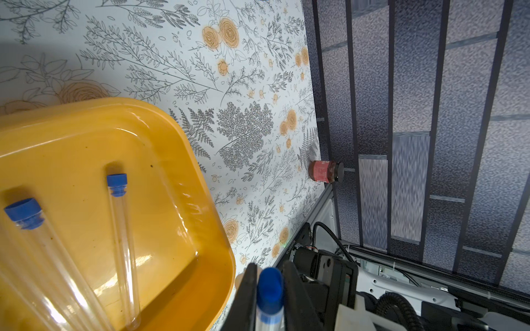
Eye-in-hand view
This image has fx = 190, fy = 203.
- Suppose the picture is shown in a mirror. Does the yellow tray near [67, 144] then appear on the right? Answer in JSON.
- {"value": "yes"}
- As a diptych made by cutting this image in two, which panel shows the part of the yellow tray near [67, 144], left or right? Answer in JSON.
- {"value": "left"}
